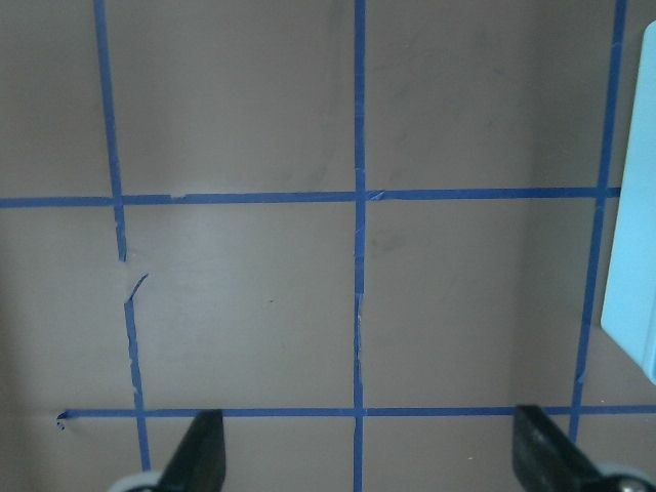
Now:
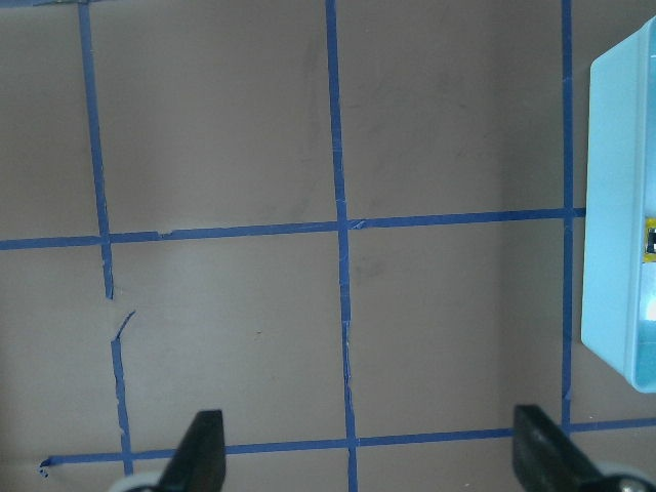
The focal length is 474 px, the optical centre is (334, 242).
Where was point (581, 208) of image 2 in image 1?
[616, 188]
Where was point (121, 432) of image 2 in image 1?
[134, 390]
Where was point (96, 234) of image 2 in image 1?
[109, 195]
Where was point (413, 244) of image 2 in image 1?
[433, 219]
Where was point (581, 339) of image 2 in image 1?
[601, 324]
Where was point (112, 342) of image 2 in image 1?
[125, 304]
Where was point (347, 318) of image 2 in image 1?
[361, 291]
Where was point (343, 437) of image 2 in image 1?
[351, 406]
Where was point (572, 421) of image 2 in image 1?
[582, 404]
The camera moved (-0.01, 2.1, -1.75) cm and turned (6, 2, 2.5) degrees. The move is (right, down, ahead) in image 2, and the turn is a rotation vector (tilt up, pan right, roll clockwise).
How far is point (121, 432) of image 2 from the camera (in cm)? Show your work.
In image 1: (134, 390)
Lens distortion: small
Corrected for the turn = (134, 390) rotated by (-6, -2, -2.5) degrees = (114, 459)
Shift in y = 459 − 432 = 27 px
Pixels from centre = 459 − 242 = 217 px
Depth = (focal length × move down − pixels from centre × move ahead) ÷ shift = (474 × 2.1 − 217 × (-1.75)) ÷ 27 = (995.4 − (-379.75)) ÷ 27 = 1375.15 ÷ 27 = 50.9 cm
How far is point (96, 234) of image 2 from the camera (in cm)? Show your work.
In image 1: (109, 195)
Lens distortion: small
Corrected for the turn = (109, 195) rotated by (-6, -2, -2.5) degrees = (89, 255)
Shift in y = 255 − 234 = 21 px
Pixels from centre = 255 − 242 = 13 px
Depth = (focal length × move down − pixels from centre × move ahead) ÷ shift = (474 × 2.1 − 13 × (-1.75)) ÷ 21 = (995.4 − (-22.75)) ÷ 21 = 1018.15 ÷ 21 = 48.5 cm
